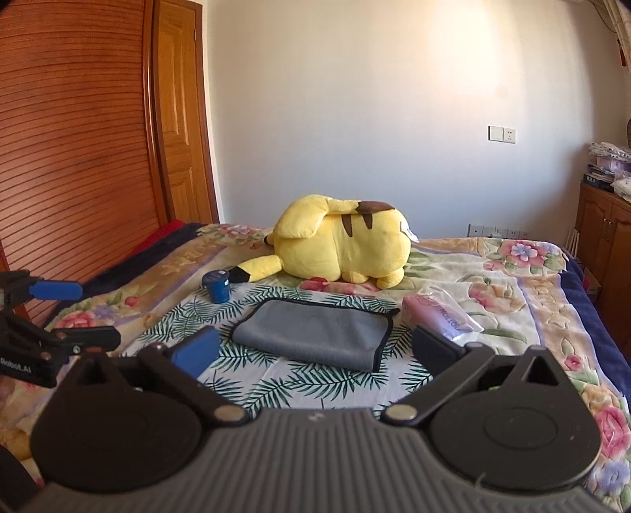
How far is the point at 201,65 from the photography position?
1610mm

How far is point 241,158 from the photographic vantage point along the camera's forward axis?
6.217 ft

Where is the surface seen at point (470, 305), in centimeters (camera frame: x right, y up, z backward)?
(37.1, -11.3, -63.7)

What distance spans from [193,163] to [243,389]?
1753 mm

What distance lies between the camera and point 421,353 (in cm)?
11.4

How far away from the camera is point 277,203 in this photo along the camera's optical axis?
1.96 m

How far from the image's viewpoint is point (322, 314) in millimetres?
612

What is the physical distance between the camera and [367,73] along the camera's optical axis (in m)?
1.41

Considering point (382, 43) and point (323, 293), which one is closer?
point (323, 293)

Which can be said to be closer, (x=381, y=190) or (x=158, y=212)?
(x=158, y=212)

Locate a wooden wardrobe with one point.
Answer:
(79, 137)

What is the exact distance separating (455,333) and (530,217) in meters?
1.44

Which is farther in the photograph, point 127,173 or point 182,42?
point 182,42

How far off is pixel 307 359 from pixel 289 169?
153.9 centimetres

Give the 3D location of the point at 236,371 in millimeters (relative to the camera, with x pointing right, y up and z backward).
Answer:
(-141, -196, -470)

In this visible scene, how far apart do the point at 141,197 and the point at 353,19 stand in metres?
1.50

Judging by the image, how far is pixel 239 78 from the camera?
1.64 metres

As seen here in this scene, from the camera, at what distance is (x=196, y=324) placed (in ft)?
1.97
